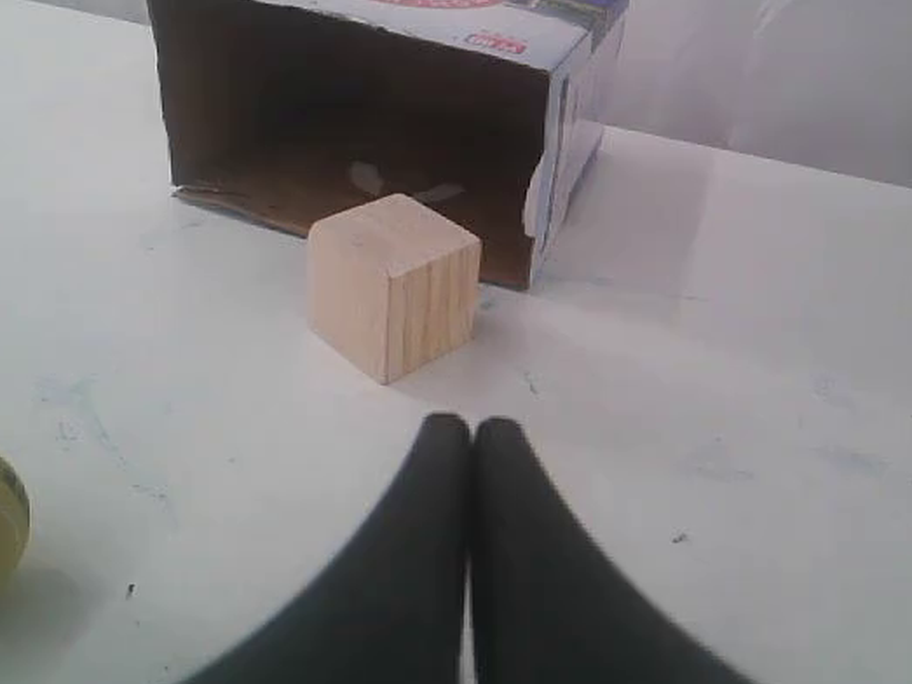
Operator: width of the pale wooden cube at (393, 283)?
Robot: That'd be about 8.4cm.
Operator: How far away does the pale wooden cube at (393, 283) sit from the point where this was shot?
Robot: Close to 37.9cm.
